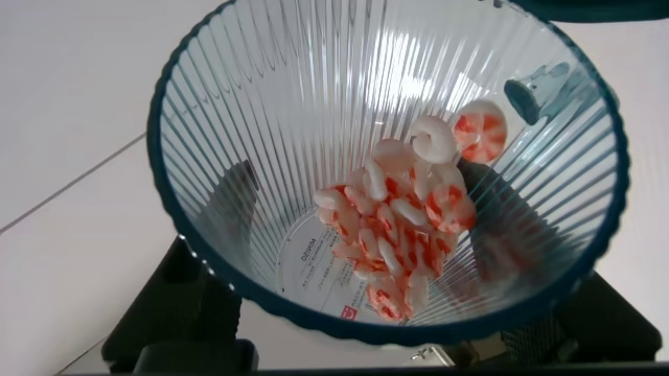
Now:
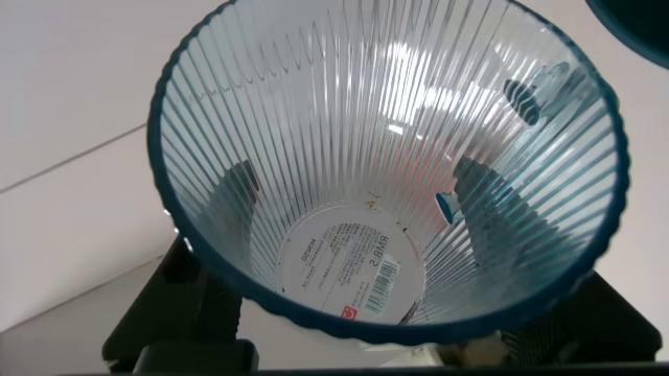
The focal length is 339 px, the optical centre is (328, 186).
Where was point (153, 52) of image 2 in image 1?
[64, 102]
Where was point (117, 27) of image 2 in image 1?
[18, 82]
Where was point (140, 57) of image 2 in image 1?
[51, 110]
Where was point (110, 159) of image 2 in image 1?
[41, 224]
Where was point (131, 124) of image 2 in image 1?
[57, 183]
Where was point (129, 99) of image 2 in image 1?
[49, 157]
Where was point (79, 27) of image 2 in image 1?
out of view
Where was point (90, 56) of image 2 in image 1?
out of view
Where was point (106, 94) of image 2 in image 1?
[20, 155]
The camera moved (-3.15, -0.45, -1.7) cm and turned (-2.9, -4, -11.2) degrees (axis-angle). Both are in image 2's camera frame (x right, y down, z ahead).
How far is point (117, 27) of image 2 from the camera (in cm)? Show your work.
Match in image 1: (18, 82)
Lens distortion: small
Corrected for the turn = (18, 82) rotated by (2.9, 4, 11.2) degrees = (79, 15)
Parallax in x = 79 - 117 = -38 px
Pixels from centre = 79 - 328 = -249 px
Depth = (focal length * move right - pixels from centre * move ahead) / parallax = (339 * (-3.15) - (-249) * (-1.7)) / (-38) = (-1067.85 - 423.3) / (-38) = -1491.15 / (-38) = 39.2 cm
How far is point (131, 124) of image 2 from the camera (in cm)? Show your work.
Match in image 1: (57, 183)
Lens distortion: small
Corrected for the turn = (57, 183) rotated by (2.9, 4, 11.2) degrees = (99, 118)
Parallax in x = 99 - 131 = -32 px
Pixels from centre = 99 - 328 = -229 px
Depth = (focal length * move right - pixels from centre * move ahead) / parallax = (339 * (-3.15) - (-229) * (-1.7)) / (-32) = (-1067.85 - 389.3) / (-32) = -1457.15 / (-32) = 45.5 cm
